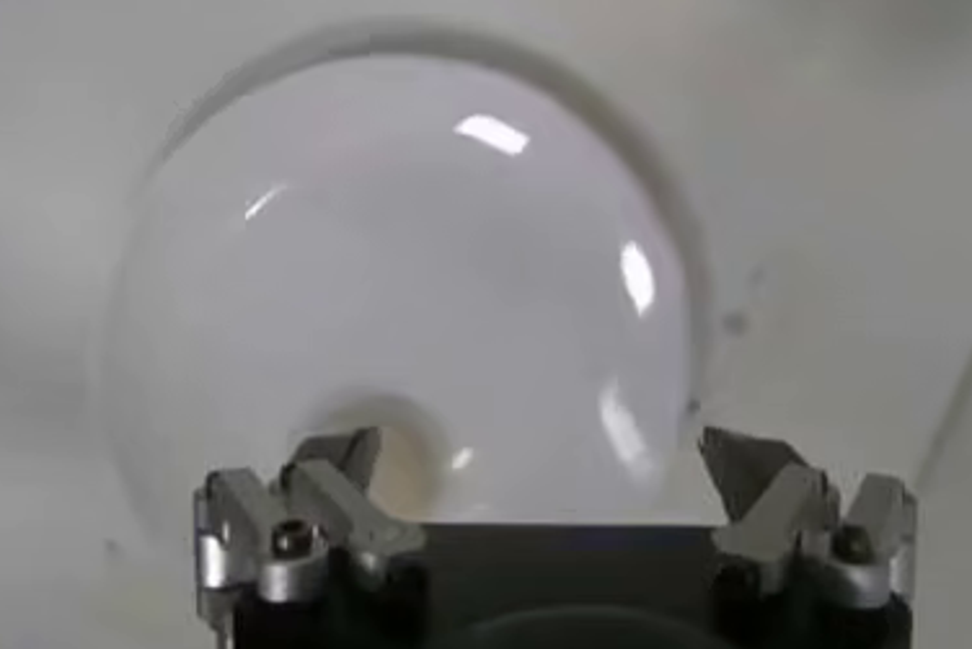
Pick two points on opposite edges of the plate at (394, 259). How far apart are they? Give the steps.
True size: about 30.7 cm
Edges: (122, 288), (686, 288)
Size in pixels = 686 - 122 = 564 px
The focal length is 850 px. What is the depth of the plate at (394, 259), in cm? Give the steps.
Distance = focal length * true size / size in pixels = 850 * 30.7 / 564 = 46.3 cm
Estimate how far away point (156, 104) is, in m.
0.445
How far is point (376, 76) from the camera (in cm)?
44.4
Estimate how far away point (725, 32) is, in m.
0.484
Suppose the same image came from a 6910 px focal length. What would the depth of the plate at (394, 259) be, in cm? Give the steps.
Distance = focal length * true size / size in pixels = 6910 * 30.7 / 564 = 376.1 cm
